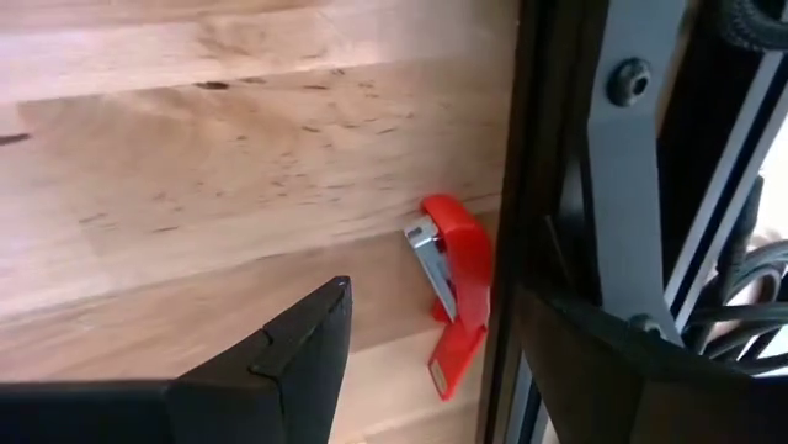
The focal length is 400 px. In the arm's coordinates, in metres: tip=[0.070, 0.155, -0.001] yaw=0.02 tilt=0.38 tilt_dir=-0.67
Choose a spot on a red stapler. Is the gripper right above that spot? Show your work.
Red stapler: pixel (450, 290)
Where the gripper would land: (430, 272)
Offset right in the picture ~ 0.006 m
Offset up in the picture ~ -0.007 m
Picture right, in the arm's axes = (cos(yaw), sin(yaw)) = (cos(0.02), sin(0.02)) = (1.000, 0.020)
Picture up, in the arm's axes = (-sin(yaw), cos(yaw)) = (-0.020, 1.000)
Move = offset right * picture right + offset up * picture up = 0.006 * (1.000, 0.020) + (-0.007) * (-0.020, 1.000) = (0.006, -0.007) m
Goal = tip + move = (0.070, 0.155) + (0.006, -0.007) = (0.076, 0.148) m
Length of the move = sqrt(0.006**2 + (-0.007)**2) = 0.009 m
Lined up (within 0.02 m)? 0.009 < 0.02, so yes
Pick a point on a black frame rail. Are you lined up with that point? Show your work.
Black frame rail: pixel (542, 185)
Where the gripper would land: (430, 272)
Offset right in the picture ~ 0.025 m
Offset up in the picture ~ 0.030 m
Picture right, in the arm's axes = (cos(yaw), sin(yaw)) = (cos(0.02), sin(0.02)) = (1.000, 0.020)
Picture up, in the arm's axes = (-sin(yaw), cos(yaw)) = (-0.020, 1.000)
Move = offset right * picture right + offset up * picture up = 0.025 * (1.000, 0.020) + 0.030 * (-0.020, 1.000) = (0.024, 0.030) m
Goal = tip + move = (0.070, 0.155) + (0.024, 0.030) = (0.094, 0.185) m
Length of the move = sqrt(0.024**2 + 0.030**2) = 0.038 m
Lined up (within 0.02 m)? 0.038 >= 0.02, so no
